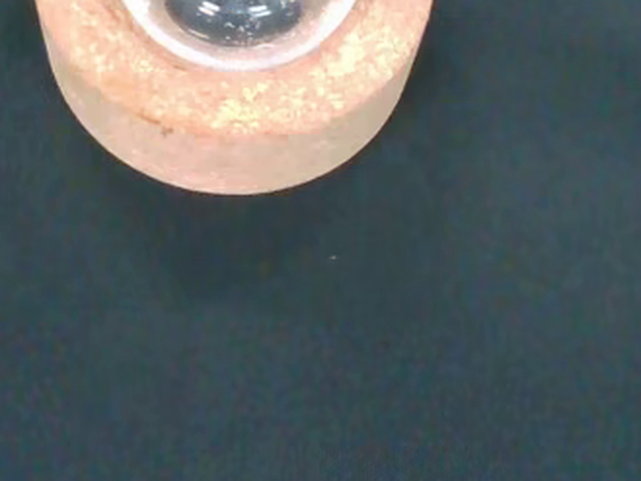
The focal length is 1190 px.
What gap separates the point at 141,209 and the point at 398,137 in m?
0.056

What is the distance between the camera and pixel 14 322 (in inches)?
9.04

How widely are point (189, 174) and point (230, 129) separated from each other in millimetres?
21

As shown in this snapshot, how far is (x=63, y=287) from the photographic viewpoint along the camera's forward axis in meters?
0.233

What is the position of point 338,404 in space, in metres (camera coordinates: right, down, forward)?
(0.003, 0.031, 0.231)

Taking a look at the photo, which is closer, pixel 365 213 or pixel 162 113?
pixel 162 113

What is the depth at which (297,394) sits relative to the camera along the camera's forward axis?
231 mm

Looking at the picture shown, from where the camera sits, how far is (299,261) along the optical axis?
0.240 meters

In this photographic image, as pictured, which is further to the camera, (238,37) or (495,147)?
(495,147)

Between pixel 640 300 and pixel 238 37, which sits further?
pixel 640 300

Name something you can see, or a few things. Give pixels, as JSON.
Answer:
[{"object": "cork ring", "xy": [230, 100]}]

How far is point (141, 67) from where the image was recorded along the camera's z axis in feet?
0.708

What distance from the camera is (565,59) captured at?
0.858 feet

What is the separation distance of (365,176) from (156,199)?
0.142 feet

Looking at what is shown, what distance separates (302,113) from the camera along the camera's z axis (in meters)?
0.218

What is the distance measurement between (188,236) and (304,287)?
0.026 m

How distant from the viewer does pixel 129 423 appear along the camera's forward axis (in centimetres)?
22.6

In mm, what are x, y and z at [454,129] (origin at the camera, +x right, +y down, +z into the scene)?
(29, -24, 253)
